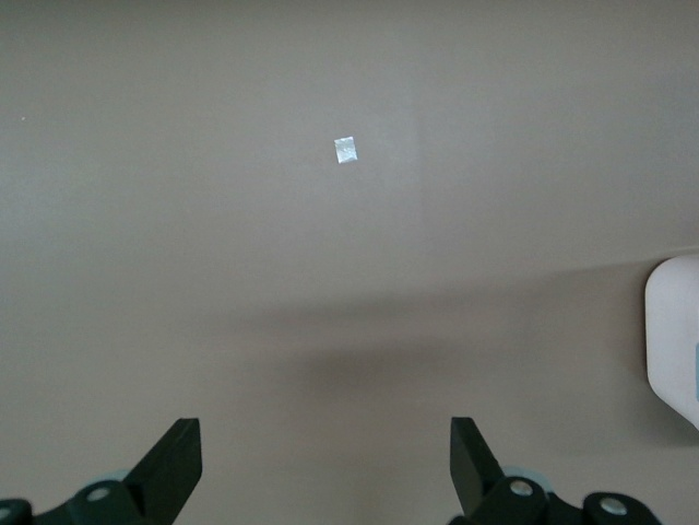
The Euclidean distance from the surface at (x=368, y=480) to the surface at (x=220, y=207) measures 42.6 cm.
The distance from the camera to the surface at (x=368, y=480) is 59.4 cm.
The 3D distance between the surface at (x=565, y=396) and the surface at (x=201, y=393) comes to 49.2 cm.
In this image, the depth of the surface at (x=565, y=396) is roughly 56.3 cm.
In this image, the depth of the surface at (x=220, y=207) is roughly 53.9 cm.
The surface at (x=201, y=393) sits 57.8 cm from the camera.
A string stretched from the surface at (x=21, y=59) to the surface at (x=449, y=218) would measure 56.5 cm.
